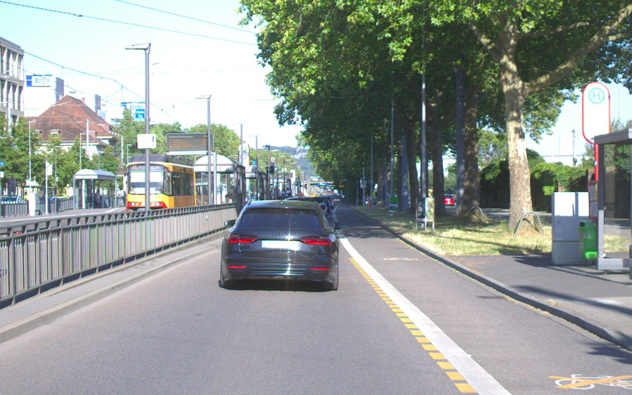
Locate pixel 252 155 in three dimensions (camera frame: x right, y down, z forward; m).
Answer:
(-3.14, -2.04, 64.20)

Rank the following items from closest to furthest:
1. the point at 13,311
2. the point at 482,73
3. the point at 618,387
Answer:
the point at 618,387 → the point at 13,311 → the point at 482,73

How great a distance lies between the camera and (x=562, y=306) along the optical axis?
57.4 ft

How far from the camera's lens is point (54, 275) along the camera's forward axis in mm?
17414

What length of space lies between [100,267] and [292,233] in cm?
340

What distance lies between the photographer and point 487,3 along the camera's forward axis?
38575 mm

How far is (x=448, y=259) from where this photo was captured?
30534 mm

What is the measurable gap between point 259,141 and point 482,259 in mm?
35936

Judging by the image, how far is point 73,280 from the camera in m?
18.5

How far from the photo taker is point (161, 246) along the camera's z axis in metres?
27.7

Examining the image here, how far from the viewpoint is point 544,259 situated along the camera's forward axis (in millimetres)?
27565

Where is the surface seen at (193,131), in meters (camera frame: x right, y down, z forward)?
(-4.32, -2.32, 46.11)

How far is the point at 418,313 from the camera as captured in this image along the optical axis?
16.7m

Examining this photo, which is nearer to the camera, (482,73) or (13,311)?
(13,311)

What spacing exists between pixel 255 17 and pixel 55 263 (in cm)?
2871

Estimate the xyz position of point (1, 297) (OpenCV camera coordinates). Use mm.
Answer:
(-3564, 1126, 14783)

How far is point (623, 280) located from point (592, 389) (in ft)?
35.9

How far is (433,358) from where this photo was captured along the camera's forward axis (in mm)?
12139

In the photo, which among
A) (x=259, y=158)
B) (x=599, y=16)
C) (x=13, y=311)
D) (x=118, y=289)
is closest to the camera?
(x=13, y=311)

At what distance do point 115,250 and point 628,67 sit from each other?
35.3 metres

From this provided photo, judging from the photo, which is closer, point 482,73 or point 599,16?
point 599,16

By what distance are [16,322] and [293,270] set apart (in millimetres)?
6338

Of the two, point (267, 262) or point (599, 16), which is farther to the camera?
point (599, 16)
